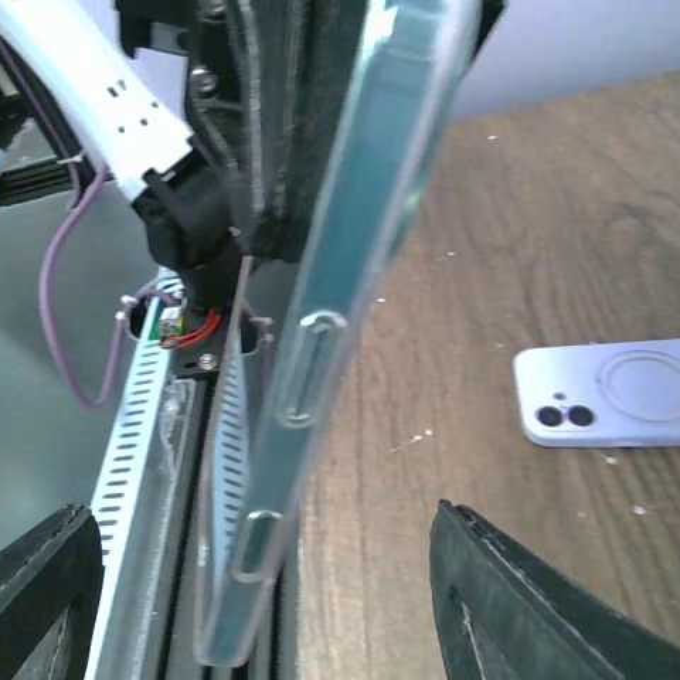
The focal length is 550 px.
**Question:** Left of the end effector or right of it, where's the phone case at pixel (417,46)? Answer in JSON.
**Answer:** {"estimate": "right"}

